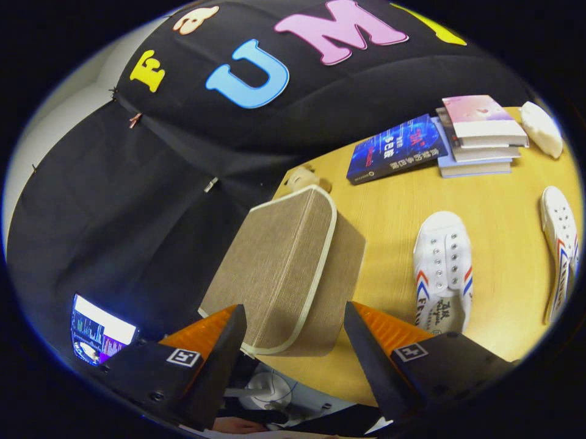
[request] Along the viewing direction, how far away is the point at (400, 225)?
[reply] 34.7 centimetres
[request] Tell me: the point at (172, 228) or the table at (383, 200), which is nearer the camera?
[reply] The table at (383, 200)
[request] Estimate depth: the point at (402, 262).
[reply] 29.5 centimetres
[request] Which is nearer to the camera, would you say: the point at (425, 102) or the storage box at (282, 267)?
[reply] The storage box at (282, 267)
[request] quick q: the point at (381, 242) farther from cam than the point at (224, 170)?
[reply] No
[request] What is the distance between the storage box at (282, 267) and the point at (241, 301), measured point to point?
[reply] 8.7 centimetres
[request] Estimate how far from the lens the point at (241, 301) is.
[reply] 24.8 centimetres
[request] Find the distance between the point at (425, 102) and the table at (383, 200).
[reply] 47.8 centimetres
